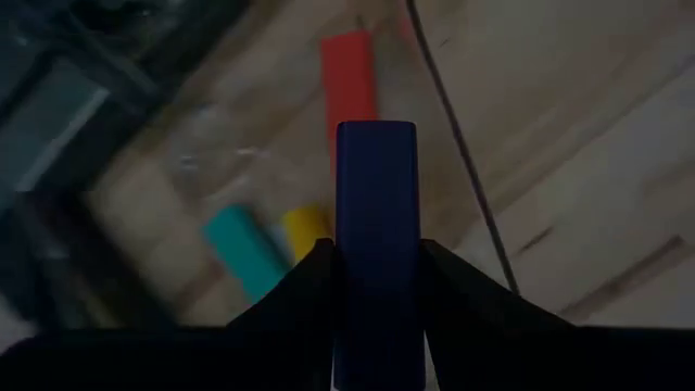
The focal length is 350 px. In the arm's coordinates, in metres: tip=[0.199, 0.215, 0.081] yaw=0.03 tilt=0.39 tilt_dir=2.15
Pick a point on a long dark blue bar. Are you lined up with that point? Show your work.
Long dark blue bar: pixel (374, 217)
Going straight down, the gripper lands at: (382, 259)
Offset right in the picture ≈ -0.001 m
Offset up in the picture ≈ 0.014 m
Picture right, in the arm's axes = (cos(yaw), sin(yaw)) = (cos(0.03), sin(0.03)) = (1.000, 0.030)
Picture up, in the arm's axes = (-sin(yaw), cos(yaw)) = (-0.030, 1.000)
Move = offset right * picture right + offset up * picture up = -0.001 * (1.000, 0.030) + 0.014 * (-0.030, 1.000) = (-0.001, 0.014) m
New position = tip + move = (0.199, 0.215) + (-0.001, 0.014) = (0.198, 0.229) m
Distance to move = sqrt((-0.001)^2 + 0.014^2) = 0.014 m
Lined up (within 0.02 m)? 0.014 < 0.02, so yes
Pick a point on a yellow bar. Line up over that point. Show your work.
Yellow bar: pixel (306, 230)
Going straight down, the gripper lands at: (382, 259)
Offset right in the picture ≈ -0.048 m
Offset up in the picture ≈ 0.001 m
Picture right, in the arm's axes = (cos(yaw), sin(yaw)) = (cos(0.03), sin(0.03)) = (1.000, 0.030)
Picture up, in the arm's axes = (-sin(yaw), cos(yaw)) = (-0.030, 1.000)
Move = offset right * picture right + offset up * picture up = -0.048 * (1.000, 0.030) + 0.001 * (-0.030, 1.000) = (-0.048, 0.000) m
New position = tip + move = (0.199, 0.215) + (-0.048, 0.000) = (0.151, 0.215) m
Distance to move = sqrt((-0.048)^2 + 0.000^2) = 0.048 m
Lined up already (within 0.02 m)? 0.048 >= 0.02, so no
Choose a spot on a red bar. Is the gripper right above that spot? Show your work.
Red bar: pixel (350, 75)
Going straight down, the gripper lands at: (382, 259)
Offset right in the picture ≈ -0.025 m
Offset up in the picture ≈ 0.080 m
Picture right, in the arm's axes = (cos(yaw), sin(yaw)) = (cos(0.03), sin(0.03)) = (1.000, 0.030)
Picture up, in the arm's axes = (-sin(yaw), cos(yaw)) = (-0.030, 1.000)
Move = offset right * picture right + offset up * picture up = -0.025 * (1.000, 0.030) + 0.080 * (-0.030, 1.000) = (-0.027, 0.079) m
New position = tip + move = (0.199, 0.215) + (-0.027, 0.079) = (0.172, 0.294) m
Distance to move = sqrt((-0.027)^2 + 0.079^2) = 0.083 m
Lined up (within 0.02 m)? 0.083 >= 0.02, so no
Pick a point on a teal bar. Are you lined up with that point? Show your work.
Teal bar: pixel (241, 250)
Going straight down, the gripper lands at: (382, 259)
Offset right in the picture ≈ -0.089 m
Offset up in the picture ≈ -0.011 m, ignoring height (the point only appears above the landing spot because of the viewpoint)
Picture right, in the arm's axes = (cos(yaw), sin(yaw)) = (cos(0.03), sin(0.03)) = (1.000, 0.030)
Picture up, in the arm's axes = (-sin(yaw), cos(yaw)) = (-0.030, 1.000)
Move = offset right * picture right + offset up * picture up = -0.089 * (1.000, 0.030) + (-0.011) * (-0.030, 1.000) = (-0.089, -0.014) m
New position = tip + move = (0.199, 0.215) + (-0.089, -0.014) = (0.110, 0.201) m
Distance to move = sqrt((-0.089)^2 + (-0.014)^2) = 0.090 m
Lined up (within 0.02 m)? 0.090 >= 0.02, so no
